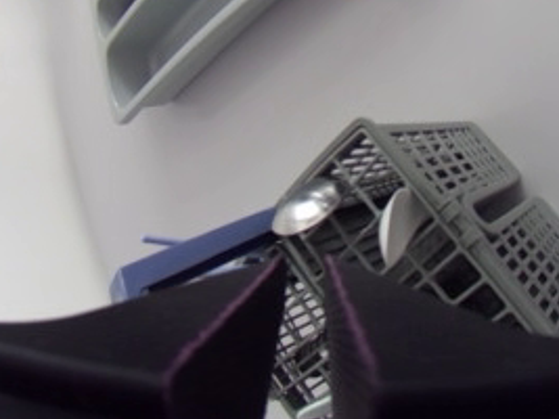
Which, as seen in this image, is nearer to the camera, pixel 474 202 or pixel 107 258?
pixel 474 202

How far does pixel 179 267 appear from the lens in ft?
0.567

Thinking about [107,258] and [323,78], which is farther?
[107,258]

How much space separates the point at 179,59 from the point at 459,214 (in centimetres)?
27.8

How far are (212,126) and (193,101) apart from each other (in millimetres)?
38

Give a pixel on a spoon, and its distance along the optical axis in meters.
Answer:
(304,210), 0.184 meters

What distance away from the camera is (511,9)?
0.763 ft

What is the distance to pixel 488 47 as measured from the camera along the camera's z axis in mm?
248

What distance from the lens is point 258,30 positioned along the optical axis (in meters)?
0.373

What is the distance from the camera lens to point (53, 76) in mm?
728

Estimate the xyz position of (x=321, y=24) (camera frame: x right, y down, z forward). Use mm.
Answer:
(30, -136, 329)

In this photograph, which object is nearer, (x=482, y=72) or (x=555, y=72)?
(x=555, y=72)

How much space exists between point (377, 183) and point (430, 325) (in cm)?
12.8

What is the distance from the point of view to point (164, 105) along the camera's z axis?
48.6cm

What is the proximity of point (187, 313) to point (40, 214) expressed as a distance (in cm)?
67.4

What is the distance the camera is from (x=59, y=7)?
68.2 centimetres

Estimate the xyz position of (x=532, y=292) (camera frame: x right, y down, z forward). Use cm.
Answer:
(9.8, 3.6, 16.6)

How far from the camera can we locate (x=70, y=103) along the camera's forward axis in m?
0.676
